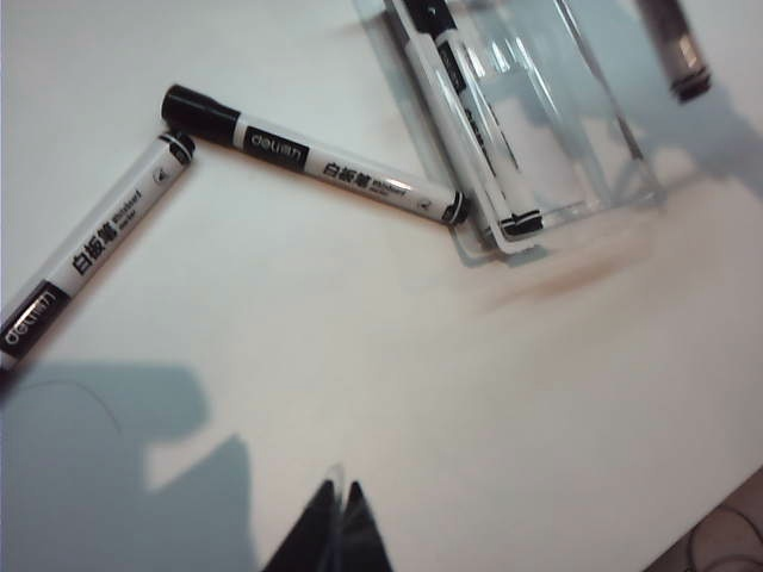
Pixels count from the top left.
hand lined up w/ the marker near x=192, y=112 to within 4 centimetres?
nope
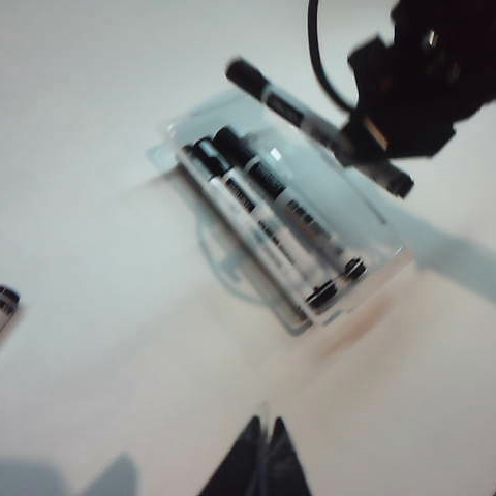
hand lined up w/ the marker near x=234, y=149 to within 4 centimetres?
nope
